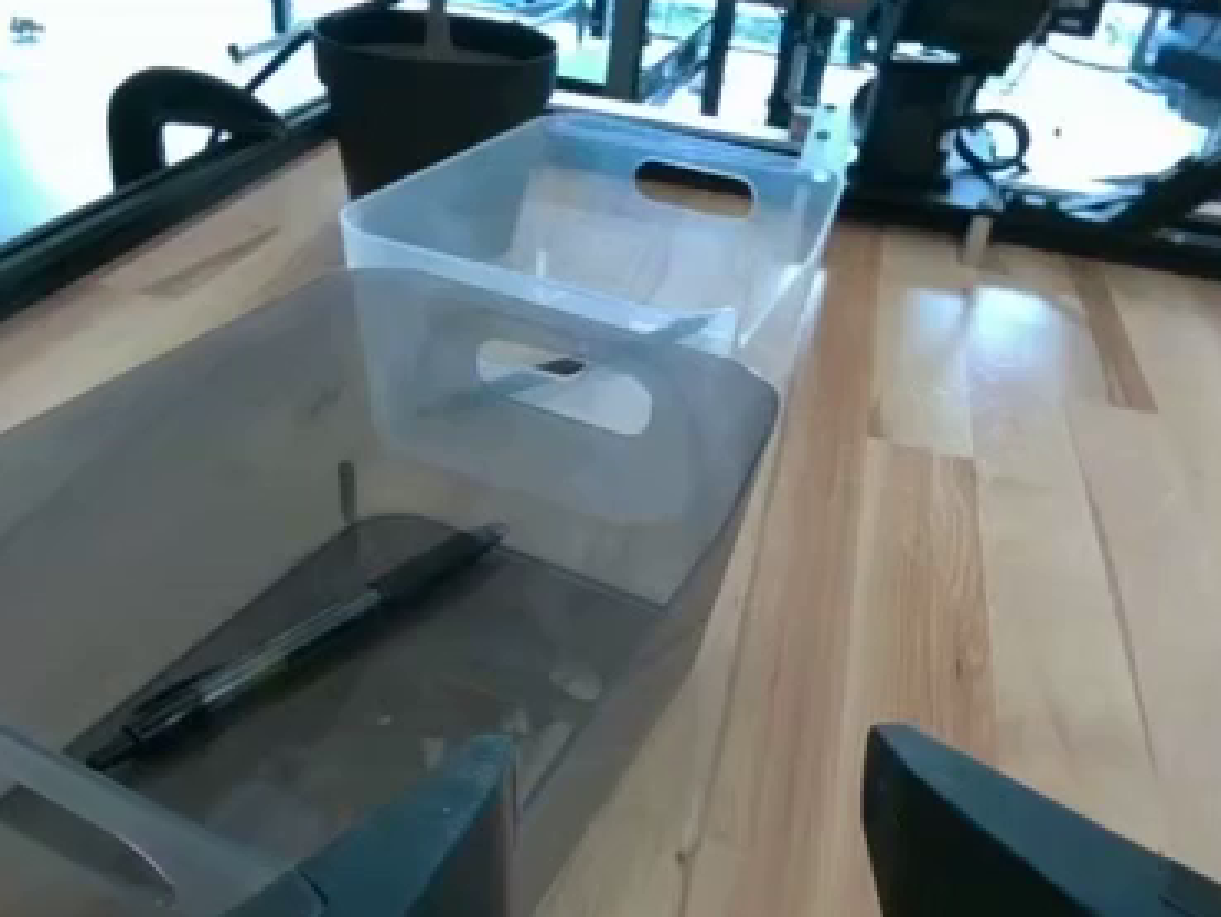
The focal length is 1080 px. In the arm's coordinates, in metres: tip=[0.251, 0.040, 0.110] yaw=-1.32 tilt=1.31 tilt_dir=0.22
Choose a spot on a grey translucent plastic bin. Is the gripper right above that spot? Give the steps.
Grey translucent plastic bin: pixel (402, 408)
Spot straight below the gripper: below the image
Offset right in the image ≈ -0.061 m
Offset up in the image ≈ 0.236 m
Image right, in the arm's axes = (cos(yaw), sin(yaw)) = (cos(-1.32), sin(-1.32)) = (0.248, -0.969)
Image up, in the arm's axes = (-sin(yaw), cos(yaw)) = (0.969, 0.248)
Move = offset right · image right + offset up · image up = -0.061 · (0.248, -0.969) + 0.236 · (0.969, 0.248) = (0.214, 0.118) m
New position = tip + move = (0.251, 0.040) + (0.214, 0.118) = (0.465, 0.158) m
Distance to move = √(0.214² + 0.118²) = 0.244 m
Lined up (within 0.02 m)? 0.244 ≥ 0.02, so no
